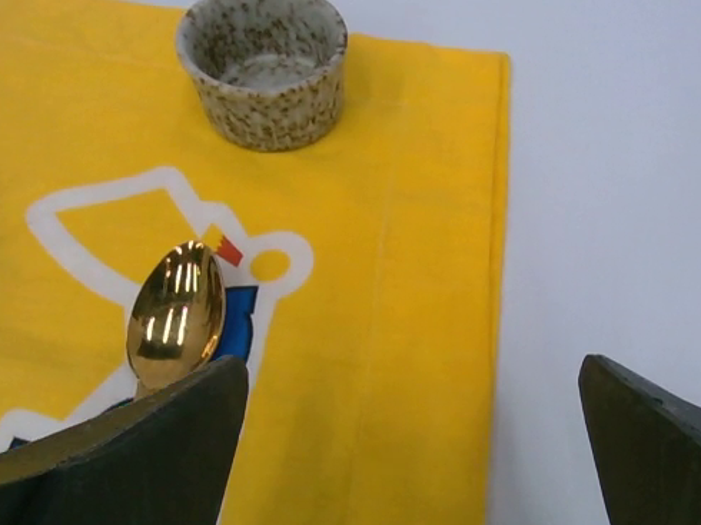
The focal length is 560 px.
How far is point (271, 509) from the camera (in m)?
0.183
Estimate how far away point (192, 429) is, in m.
0.113
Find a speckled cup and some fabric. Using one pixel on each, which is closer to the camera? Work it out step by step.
Speckled cup: pixel (261, 47), depth ~ 27.1 cm
Fabric: pixel (359, 241), depth ~ 23.7 cm
Comparison: 23.7 < 27.1
Closer to the camera: fabric
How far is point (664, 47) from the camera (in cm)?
32.0
